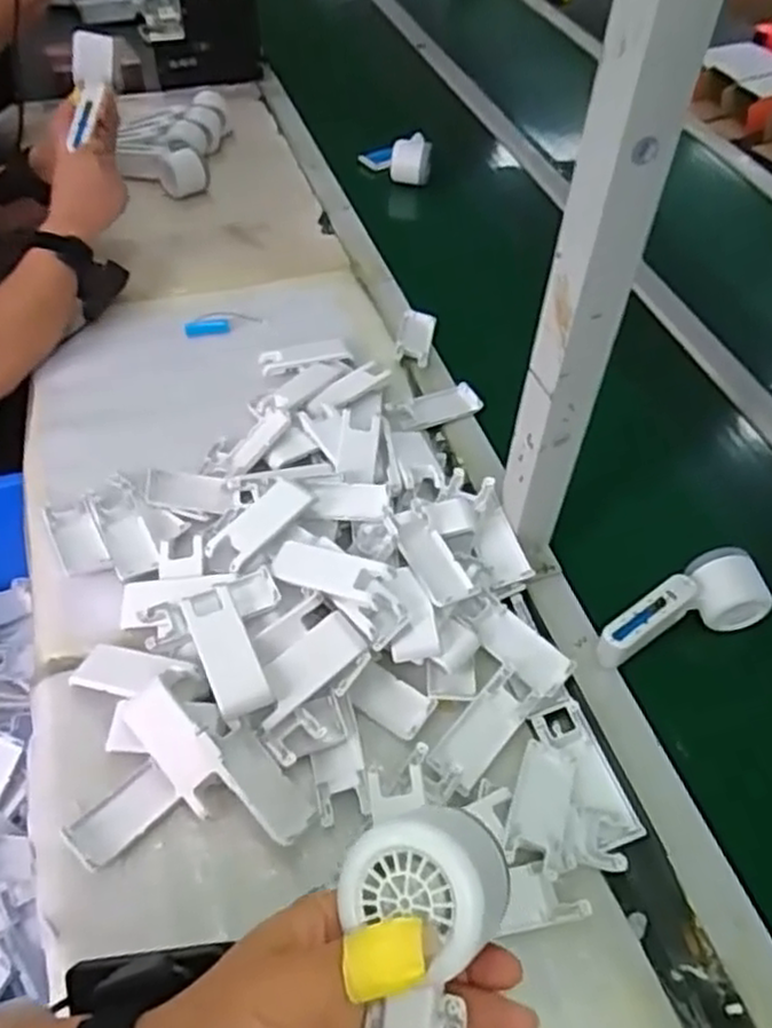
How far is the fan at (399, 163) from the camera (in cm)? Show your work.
Opposite edges: (357, 159), (430, 159)
Actual size ≈ 11.1 cm
Size in the image = 430 − 357 = 73 px
Focal length ≈ 770 px
Depth = focal length × actual size ÷ size in the image = 770 × 11.1 ÷ 73 = 117.1 cm
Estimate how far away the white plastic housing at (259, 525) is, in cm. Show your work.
Opposite edges: (210, 565), (300, 485)
Actual size ≈ 10.4 cm
Size in the image = √((300 − 210)² + (565 − 485)²) = 120 px
Depth = focal length × actual size ÷ size in the image = 770 × 10.4 ÷ 120 = 66.7 cm
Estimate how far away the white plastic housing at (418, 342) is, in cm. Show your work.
Opposite edges: (431, 315), (419, 367)
Actual size ≈ 6.3 cm
Size in the image = √((431 − 419)² + (367 − 315)²) = 53 px
Depth = focal length × actual size ÷ size in the image = 770 × 6.3 ÷ 53 = 91.5 cm
